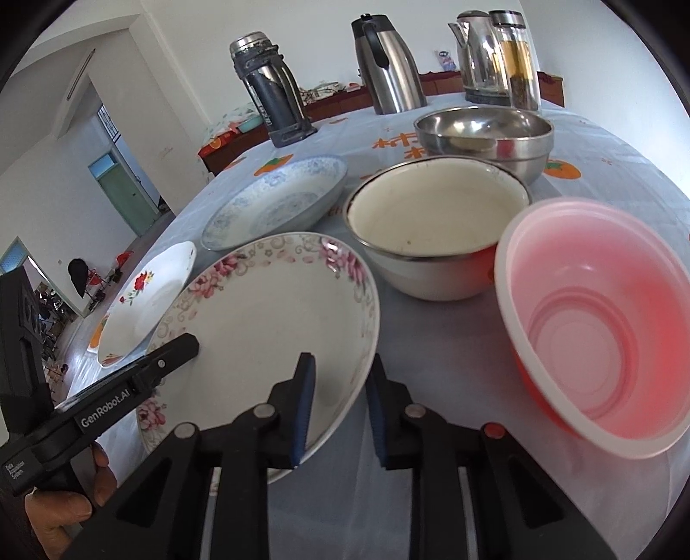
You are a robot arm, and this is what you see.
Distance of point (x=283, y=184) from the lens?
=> 31.7 centimetres.
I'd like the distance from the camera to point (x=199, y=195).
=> 58.7 centimetres.
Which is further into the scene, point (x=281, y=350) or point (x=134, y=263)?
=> Point (x=134, y=263).
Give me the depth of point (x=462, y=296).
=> 12.0 centimetres.
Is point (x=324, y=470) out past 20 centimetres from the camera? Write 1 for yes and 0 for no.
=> 0
